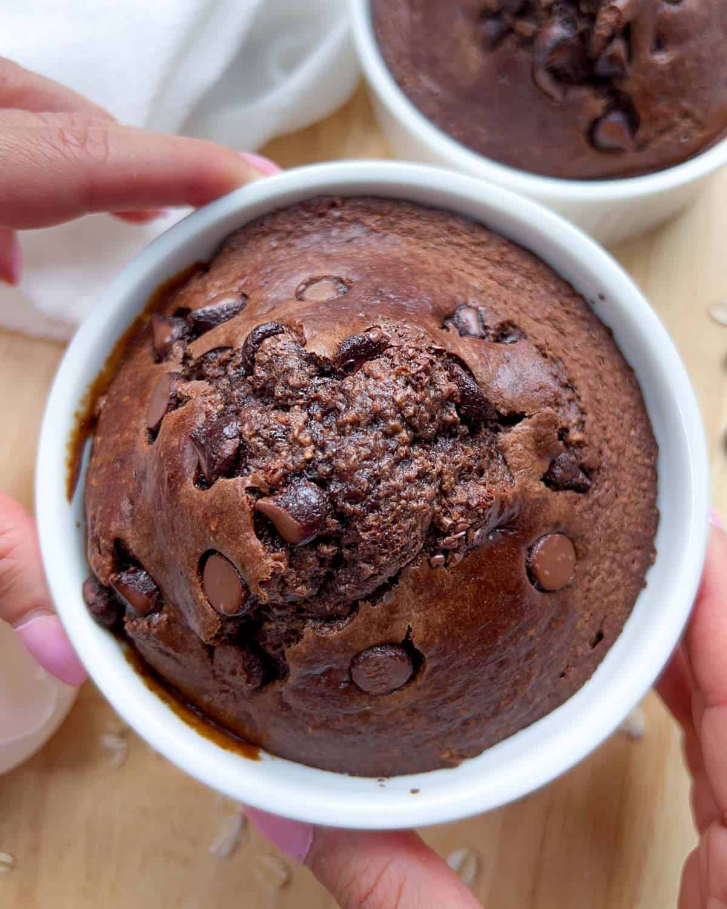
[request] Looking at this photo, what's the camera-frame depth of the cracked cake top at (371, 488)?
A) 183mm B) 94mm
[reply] A) 183mm
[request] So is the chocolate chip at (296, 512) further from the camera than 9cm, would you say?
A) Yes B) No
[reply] A) Yes
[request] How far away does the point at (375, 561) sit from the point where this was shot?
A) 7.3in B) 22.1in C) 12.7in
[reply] A) 7.3in
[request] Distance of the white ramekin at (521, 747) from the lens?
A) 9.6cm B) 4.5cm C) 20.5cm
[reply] C) 20.5cm
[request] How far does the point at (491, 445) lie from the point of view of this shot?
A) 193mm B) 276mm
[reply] A) 193mm
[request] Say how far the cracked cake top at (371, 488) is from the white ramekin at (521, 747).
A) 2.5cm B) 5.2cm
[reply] B) 5.2cm
